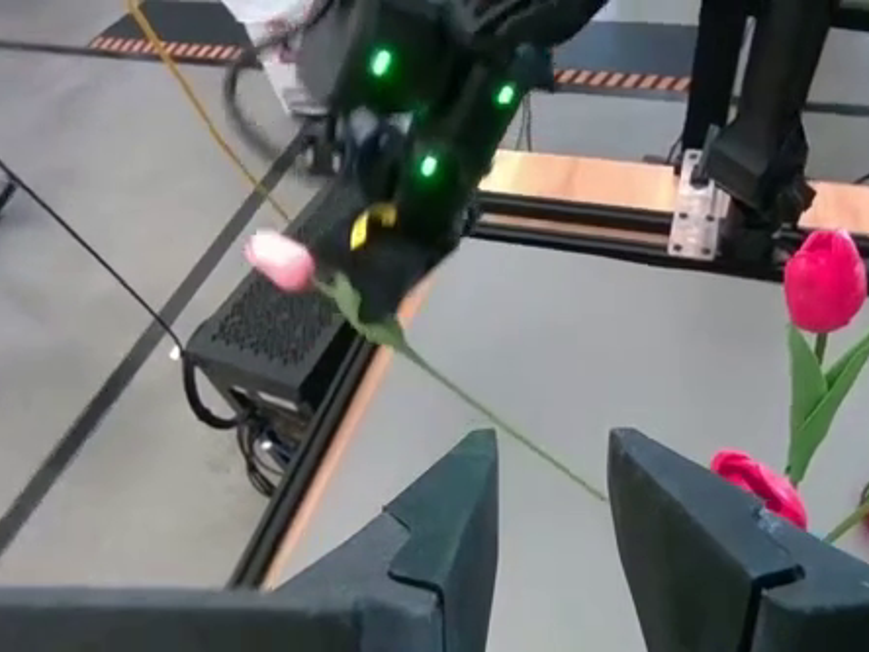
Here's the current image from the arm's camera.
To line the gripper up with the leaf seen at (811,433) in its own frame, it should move 15 centimeters right and 9 centimeters down.
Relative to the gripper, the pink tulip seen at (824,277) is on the right.
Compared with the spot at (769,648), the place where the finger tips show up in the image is higher.
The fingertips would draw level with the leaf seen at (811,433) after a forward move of 20 centimeters.
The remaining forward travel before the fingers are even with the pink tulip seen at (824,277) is 16 centimeters.
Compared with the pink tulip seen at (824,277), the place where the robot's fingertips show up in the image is lower.
